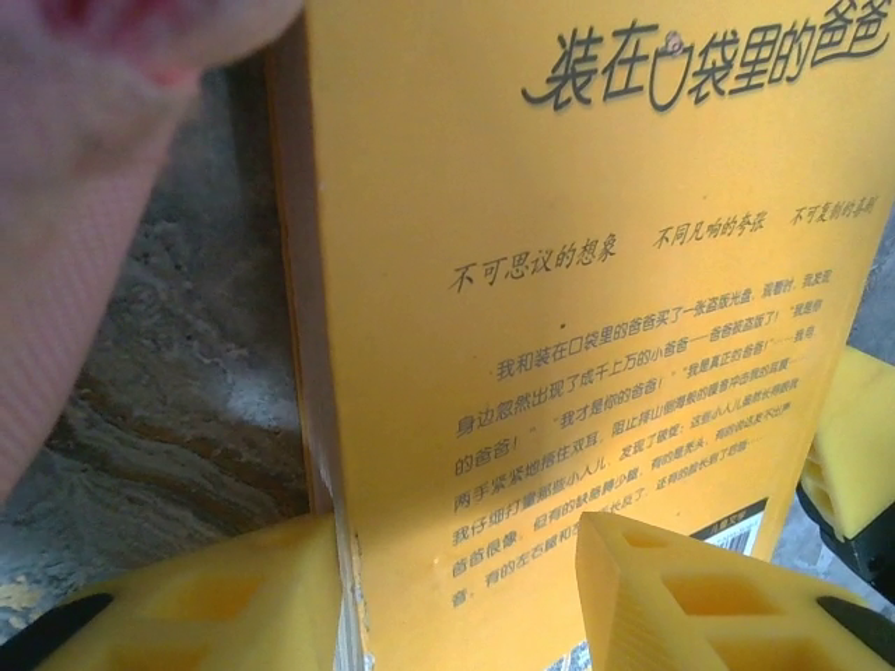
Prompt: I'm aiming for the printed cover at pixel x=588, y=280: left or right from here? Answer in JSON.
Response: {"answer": "right"}

